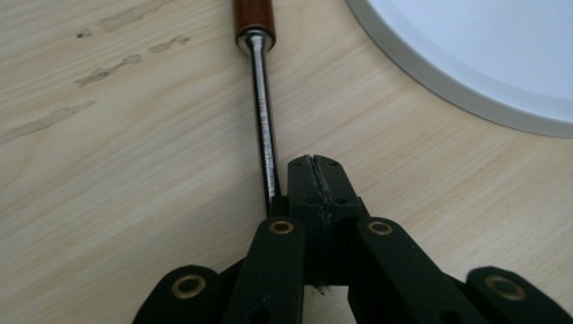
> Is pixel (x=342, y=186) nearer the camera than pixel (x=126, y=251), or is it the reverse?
Pixel (x=342, y=186).
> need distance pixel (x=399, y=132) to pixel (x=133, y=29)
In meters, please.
0.13 m.
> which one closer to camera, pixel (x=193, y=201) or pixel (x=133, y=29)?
Pixel (x=193, y=201).
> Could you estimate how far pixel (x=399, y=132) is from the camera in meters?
0.13 m.
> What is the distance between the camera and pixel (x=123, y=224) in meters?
0.11 m.
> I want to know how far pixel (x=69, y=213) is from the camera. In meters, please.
0.11 m.
